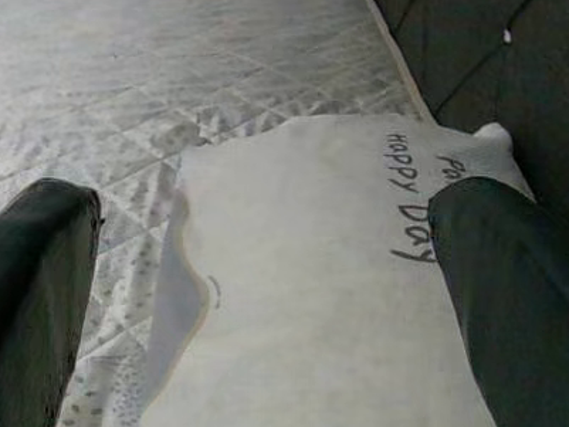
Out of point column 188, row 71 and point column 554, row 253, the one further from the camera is point column 188, row 71.
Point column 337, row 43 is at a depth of 38.8 inches.
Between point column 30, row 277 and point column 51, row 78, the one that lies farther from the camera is point column 51, row 78.
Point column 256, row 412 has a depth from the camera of 12.4 inches.
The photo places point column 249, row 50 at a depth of 37.7 inches.
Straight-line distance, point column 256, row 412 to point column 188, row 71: 26.9 inches.
